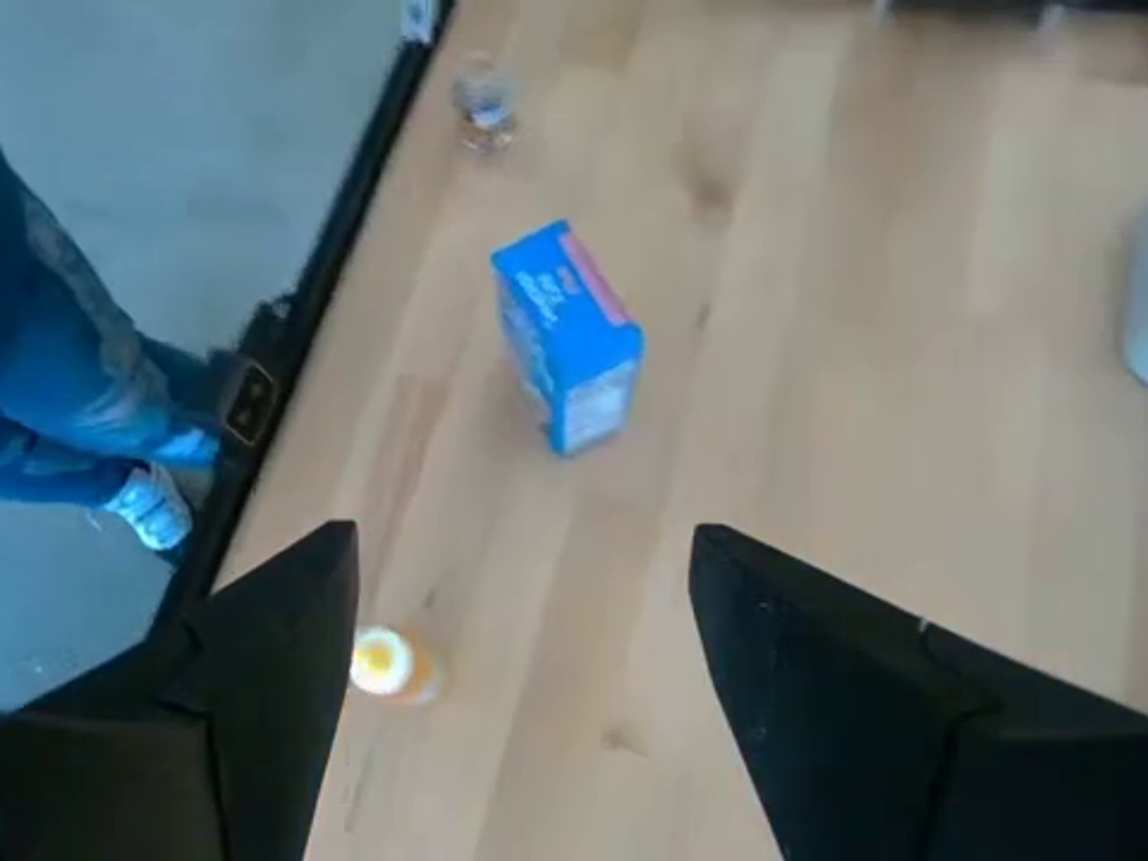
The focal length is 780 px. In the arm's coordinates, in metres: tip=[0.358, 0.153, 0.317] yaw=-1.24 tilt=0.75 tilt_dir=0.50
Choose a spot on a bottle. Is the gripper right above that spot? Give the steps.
Bottle: at (381, 663)
Where the gripper would land: (576, 687)
Error right in the picture ≈ -0.081 m
Error up in the picture ≈ 0.005 m
Picture right, in the arm's axes = (cos(yaw), sin(yaw)) = (cos(-1.24), sin(-1.24)) = (0.325, -0.946)
Picture up, in the arm's axes = (-sin(yaw), cos(yaw)) = (0.946, 0.325)
Move = error right * picture right + error up * picture up = -0.081 * (0.325, -0.946) + 0.005 * (0.946, 0.325) = (-0.022, 0.078) m
Target = tip + move = (0.358, 0.153) + (-0.022, 0.078) = (0.336, 0.231) m
Distance to move = sqrt((-0.022)^2 + 0.078^2) = 0.081 m
Lined up (within 0.02 m)? 0.081 >= 0.02, so no
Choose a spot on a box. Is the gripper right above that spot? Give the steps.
Box: at (565, 336)
Where the gripper would land: (576, 687)
Error right in the picture ≈ 0.004 m
Error up in the picture ≈ 0.143 m
Picture right, in the arm's axes = (cos(yaw), sin(yaw)) = (cos(-1.24), sin(-1.24)) = (0.325, -0.946)
Picture up, in the arm's axes = (-sin(yaw), cos(yaw)) = (0.946, 0.325)
Move = error right * picture right + error up * picture up = 0.004 * (0.325, -0.946) + 0.143 * (0.946, 0.325) = (0.137, 0.043) m
Target = tip + move = (0.358, 0.153) + (0.137, 0.043) = (0.495, 0.196) m
Distance to move = sqrt(0.137^2 + 0.043^2) = 0.144 m
Lined up (within 0.02 m)? 0.144 >= 0.02, so no
